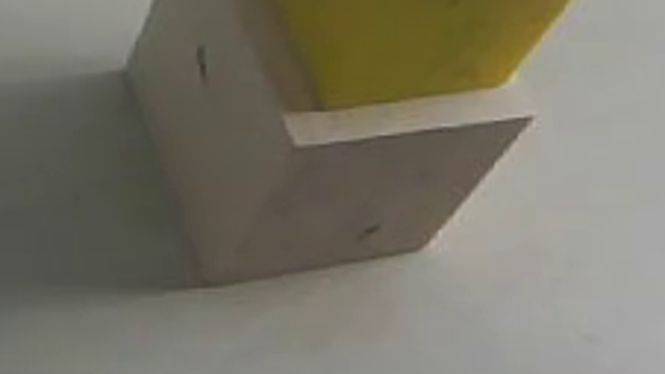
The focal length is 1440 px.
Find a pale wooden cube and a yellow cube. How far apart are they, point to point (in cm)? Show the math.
Pale wooden cube: pixel (281, 184), depth ≈ 38.6 cm
Yellow cube: pixel (398, 16), depth ≈ 35.3 cm
Difference in the image plane ≈ 5.1 cm
Depth difference = 38.6 - 35.3 = 3.3 cm
Distance = √(difference in the image plane² + depth difference²) = √(5.1² + 3.3²) = 6.1 cm
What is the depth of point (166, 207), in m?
0.44
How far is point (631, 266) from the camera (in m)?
0.51
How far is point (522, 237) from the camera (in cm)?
49.2
